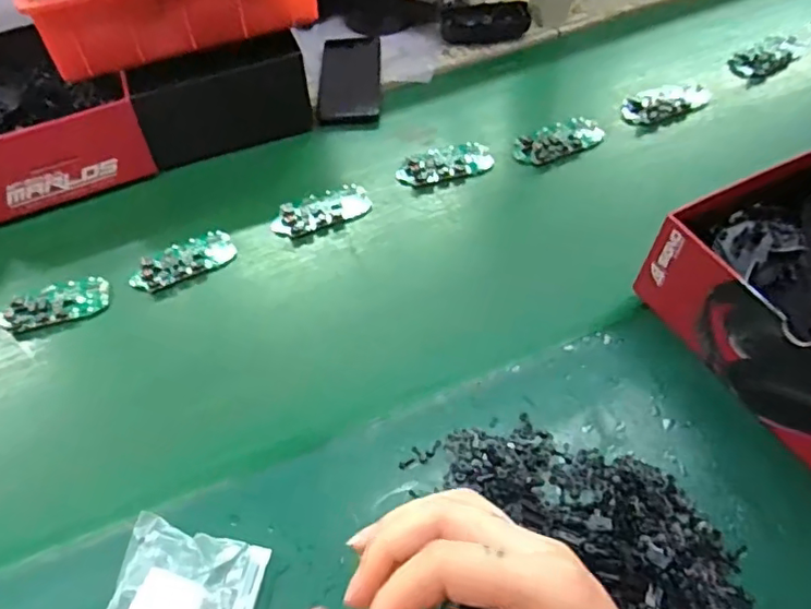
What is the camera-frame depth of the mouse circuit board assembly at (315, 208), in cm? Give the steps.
Edge pixels: (270, 228), (369, 198)
Real size across the view: about 10.4 cm
Apparent size = sqrt((369 - 270)^2 + (228 - 198)^2) = 103 px
Focal length: about 610 px
Distance = focal length * real size / apparent size = 610 * 10.4 / 103 = 61.6 cm
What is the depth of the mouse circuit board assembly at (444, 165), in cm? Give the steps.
Edge pixels: (395, 178), (493, 156)
Real size across the view: about 10.5 cm
Apparent size = sqrt((493 - 395)^2 + (178 - 156)^2) = 100 px
Distance = focal length * real size / apparent size = 610 * 10.5 / 100 = 64.0 cm
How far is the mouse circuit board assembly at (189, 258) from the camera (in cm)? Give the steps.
Edge pixels: (128, 283), (233, 242)
Real size across the view: about 10.8 cm
Apparent size = sqrt((233 - 128)^2 + (283 - 242)^2) = 113 px
Distance = focal length * real size / apparent size = 610 * 10.8 / 113 = 58.3 cm
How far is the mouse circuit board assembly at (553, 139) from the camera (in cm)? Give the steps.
Edge pixels: (513, 156), (601, 127)
Real size across the view: about 9.8 cm
Apparent size = sqrt((601 - 513)^2 + (156 - 127)^2) = 93 px
Distance = focal length * real size / apparent size = 610 * 9.8 / 93 = 64.3 cm
